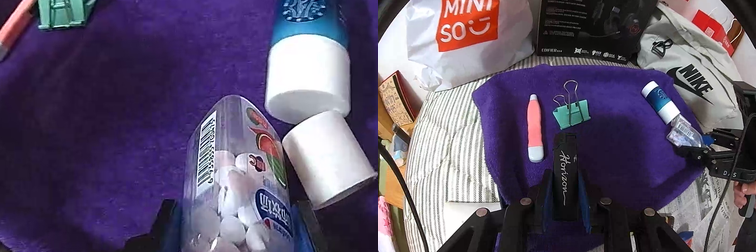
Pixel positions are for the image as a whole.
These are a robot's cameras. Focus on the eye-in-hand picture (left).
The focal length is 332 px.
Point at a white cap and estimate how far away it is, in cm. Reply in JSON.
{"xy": [330, 160], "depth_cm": 11.6}
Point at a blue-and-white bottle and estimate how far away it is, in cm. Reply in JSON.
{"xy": [310, 44], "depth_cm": 12.8}
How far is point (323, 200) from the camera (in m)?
0.112
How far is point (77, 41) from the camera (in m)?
0.194
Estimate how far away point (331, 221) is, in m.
0.133
